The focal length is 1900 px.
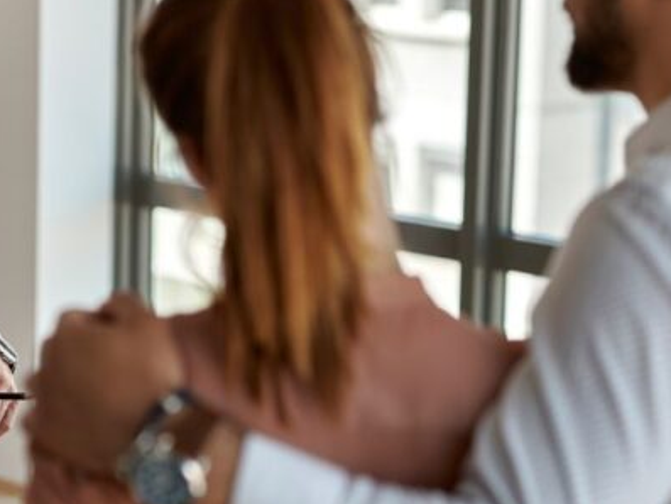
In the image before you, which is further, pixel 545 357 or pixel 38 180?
pixel 38 180

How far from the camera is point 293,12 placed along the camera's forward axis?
1223 millimetres

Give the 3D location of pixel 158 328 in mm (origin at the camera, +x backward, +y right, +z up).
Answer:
(-1233, -115, -50)

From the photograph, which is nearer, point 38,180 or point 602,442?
point 602,442

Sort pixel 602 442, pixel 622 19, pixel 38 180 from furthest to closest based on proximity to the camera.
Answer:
pixel 38 180 > pixel 622 19 > pixel 602 442

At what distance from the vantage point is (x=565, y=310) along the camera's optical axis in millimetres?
1263

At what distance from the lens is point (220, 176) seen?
1.22m

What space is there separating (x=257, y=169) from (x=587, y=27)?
0.38 metres

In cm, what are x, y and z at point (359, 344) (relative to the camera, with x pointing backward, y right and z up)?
(-126, 2, -6)

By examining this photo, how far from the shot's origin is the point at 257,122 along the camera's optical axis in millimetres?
1211

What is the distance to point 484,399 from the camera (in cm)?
130

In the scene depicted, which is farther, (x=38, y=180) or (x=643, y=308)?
(x=38, y=180)

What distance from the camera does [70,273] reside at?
5476 millimetres

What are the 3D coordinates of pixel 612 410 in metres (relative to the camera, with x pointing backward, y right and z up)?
(-1.21, 0.17, -0.10)

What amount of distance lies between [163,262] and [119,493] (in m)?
4.34

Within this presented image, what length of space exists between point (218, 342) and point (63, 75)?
13.7ft

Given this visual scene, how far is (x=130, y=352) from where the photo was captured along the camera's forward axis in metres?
1.22

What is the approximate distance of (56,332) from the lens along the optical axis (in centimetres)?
125

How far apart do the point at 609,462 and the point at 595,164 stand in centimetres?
332

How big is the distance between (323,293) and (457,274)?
11.8 feet

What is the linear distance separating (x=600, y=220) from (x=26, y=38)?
13.5ft

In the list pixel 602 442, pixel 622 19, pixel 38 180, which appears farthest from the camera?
pixel 38 180

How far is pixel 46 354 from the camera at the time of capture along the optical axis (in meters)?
1.26
